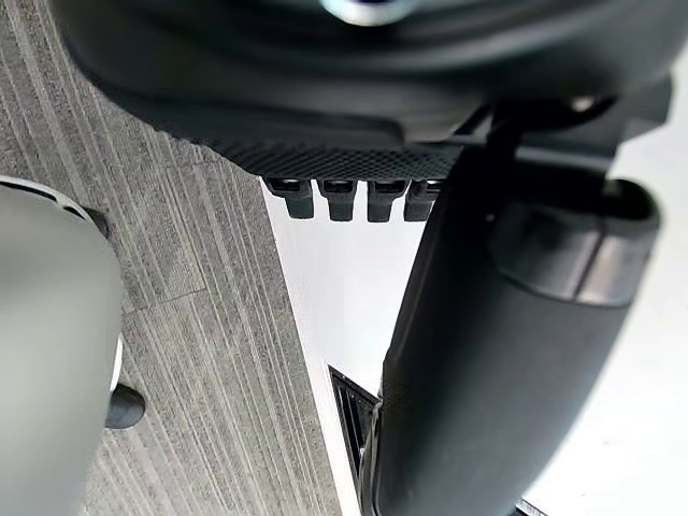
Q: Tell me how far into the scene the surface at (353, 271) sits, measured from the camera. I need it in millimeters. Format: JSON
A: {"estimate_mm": 457}
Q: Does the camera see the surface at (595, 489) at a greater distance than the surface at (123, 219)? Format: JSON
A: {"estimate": false}
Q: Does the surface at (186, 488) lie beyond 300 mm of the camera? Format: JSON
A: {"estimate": true}
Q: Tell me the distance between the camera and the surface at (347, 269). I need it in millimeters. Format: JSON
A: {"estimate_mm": 469}
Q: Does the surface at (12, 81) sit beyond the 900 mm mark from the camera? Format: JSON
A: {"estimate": false}
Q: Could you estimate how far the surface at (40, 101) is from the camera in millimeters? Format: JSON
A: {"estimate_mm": 423}
